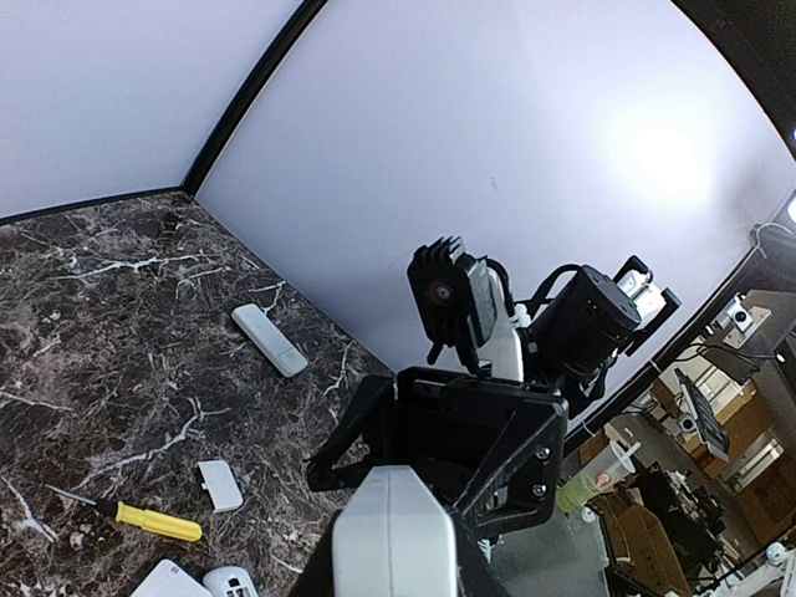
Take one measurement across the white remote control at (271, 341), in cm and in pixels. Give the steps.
Actual size ≈ 13.3 cm
Edge pixels: (240, 307), (299, 372)
Size in pixels = √((299 − 240)² + (372 − 307)²) = 88 px
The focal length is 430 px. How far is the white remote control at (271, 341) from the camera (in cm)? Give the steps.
Distance = focal length × actual size ÷ size in pixels = 430 × 13.3 ÷ 88 = 65.0 cm
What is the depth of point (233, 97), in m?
0.769
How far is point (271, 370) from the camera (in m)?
0.592
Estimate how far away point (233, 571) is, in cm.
30.8
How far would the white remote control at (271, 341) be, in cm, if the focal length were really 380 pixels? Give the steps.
Distance = focal length × actual size ÷ size in pixels = 380 × 13.3 ÷ 88 = 57.4 cm
